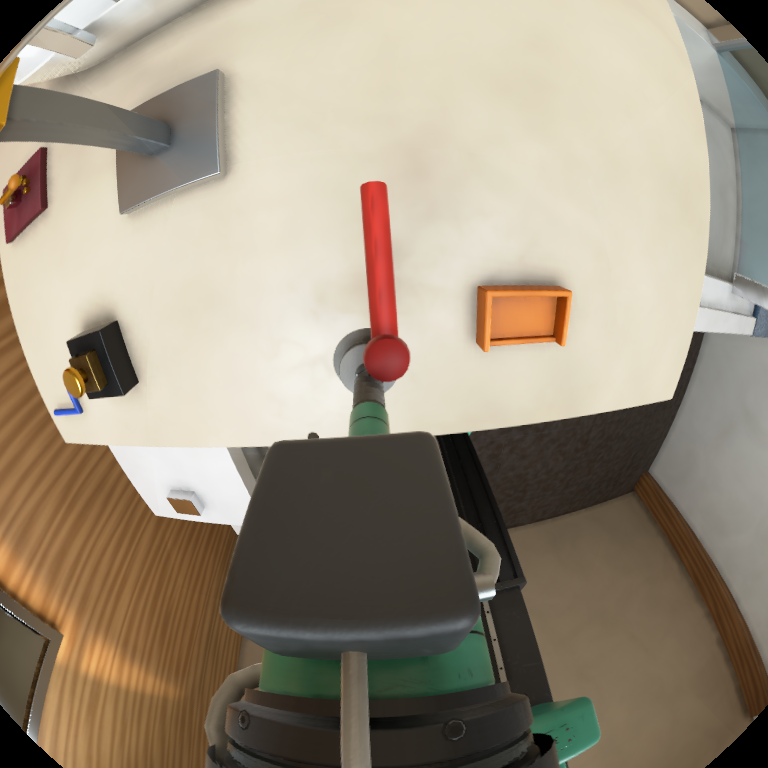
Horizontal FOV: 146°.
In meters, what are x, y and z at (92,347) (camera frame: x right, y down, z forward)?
(-0.316, -0.040, 0.217)

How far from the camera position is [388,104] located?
16.9 cm

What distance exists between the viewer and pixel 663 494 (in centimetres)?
156.2

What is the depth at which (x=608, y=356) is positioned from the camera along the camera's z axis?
0.954 feet

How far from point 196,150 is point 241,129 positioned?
1.64 inches

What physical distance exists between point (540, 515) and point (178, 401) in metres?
2.310

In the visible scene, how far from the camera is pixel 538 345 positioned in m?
0.281

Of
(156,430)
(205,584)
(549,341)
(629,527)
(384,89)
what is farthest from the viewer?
(629,527)

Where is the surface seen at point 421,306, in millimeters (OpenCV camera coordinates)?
(33, -68, 258)

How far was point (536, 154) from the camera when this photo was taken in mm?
188

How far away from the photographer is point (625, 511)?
5.838 ft

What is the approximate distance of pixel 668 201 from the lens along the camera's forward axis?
193mm

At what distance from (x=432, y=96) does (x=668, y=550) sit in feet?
9.528

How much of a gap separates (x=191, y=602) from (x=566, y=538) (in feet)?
7.816

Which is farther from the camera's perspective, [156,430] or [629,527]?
[629,527]

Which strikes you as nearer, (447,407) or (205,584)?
(447,407)

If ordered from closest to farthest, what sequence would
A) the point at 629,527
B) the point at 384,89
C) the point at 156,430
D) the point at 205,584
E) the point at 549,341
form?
the point at 384,89 → the point at 549,341 → the point at 156,430 → the point at 205,584 → the point at 629,527

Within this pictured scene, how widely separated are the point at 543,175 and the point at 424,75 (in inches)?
5.37

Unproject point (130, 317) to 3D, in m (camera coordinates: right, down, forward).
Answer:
(-0.273, -0.072, 0.239)

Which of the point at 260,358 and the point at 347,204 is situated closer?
the point at 347,204

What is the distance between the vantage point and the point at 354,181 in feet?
0.665

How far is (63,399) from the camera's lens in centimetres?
28.0

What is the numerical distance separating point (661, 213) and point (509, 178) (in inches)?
8.47
